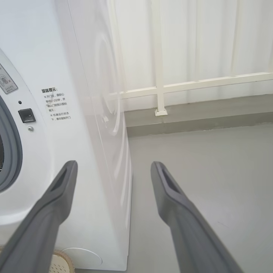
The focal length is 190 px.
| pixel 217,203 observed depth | 26 in |
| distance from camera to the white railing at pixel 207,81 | 46 in |
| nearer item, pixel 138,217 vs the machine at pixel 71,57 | The machine at pixel 71,57 |
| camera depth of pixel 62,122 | 10 in |
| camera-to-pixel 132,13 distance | 42 in |
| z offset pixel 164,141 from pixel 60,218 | 40 in |
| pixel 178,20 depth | 42 in |
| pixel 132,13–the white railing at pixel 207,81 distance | 22 in |
